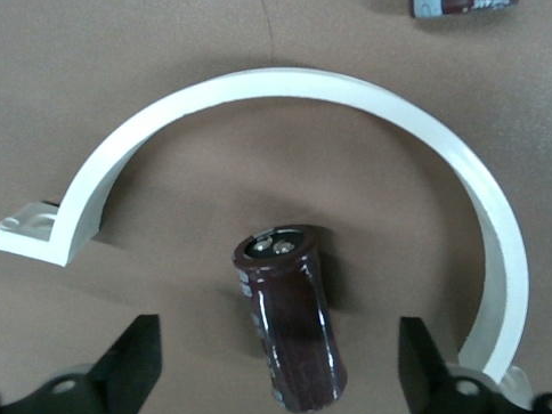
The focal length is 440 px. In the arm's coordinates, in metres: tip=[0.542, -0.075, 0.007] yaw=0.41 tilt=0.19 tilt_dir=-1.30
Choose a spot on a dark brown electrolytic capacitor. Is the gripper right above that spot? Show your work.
Dark brown electrolytic capacitor: at (293, 315)
Spot straight below the gripper: (279, 344)
Error right in the image ≈ 0.007 m
Error up in the image ≈ 0.020 m
Image right, in the arm's axes = (cos(yaw), sin(yaw)) = (cos(0.41), sin(0.41)) = (0.917, 0.399)
Image up, in the arm's axes = (-sin(yaw), cos(yaw)) = (-0.399, 0.917)
Move = error right × image right + error up × image up = 0.007 × (0.917, 0.399) + 0.020 × (-0.399, 0.917) = (-0.002, 0.021) m
Target = tip + move = (0.542, -0.075) + (-0.002, 0.021) = (0.540, -0.054) m
Distance to move = √((-0.002)² + 0.021²) = 0.021 m
Lined up (within 0.02 m)? 0.021 ≥ 0.02, so no
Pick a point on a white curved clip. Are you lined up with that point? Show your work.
White curved clip: at (282, 87)
Spot straight below the gripper: (279, 344)
Error right in the image ≈ 0.005 m
Error up in the image ≈ 0.095 m
Image right, in the arm's axes = (cos(yaw), sin(yaw)) = (cos(0.41), sin(0.41)) = (0.917, 0.399)
Image up, in the arm's axes = (-sin(yaw), cos(yaw)) = (-0.399, 0.917)
Move = error right × image right + error up × image up = 0.005 × (0.917, 0.399) + 0.095 × (-0.399, 0.917) = (-0.033, 0.089) m
Target = tip + move = (0.542, -0.075) + (-0.033, 0.089) = (0.509, 0.014) m
Distance to move = √((-0.033)² + 0.089²) = 0.095 m
Lined up (within 0.02 m)? 0.095 ≥ 0.02, so no
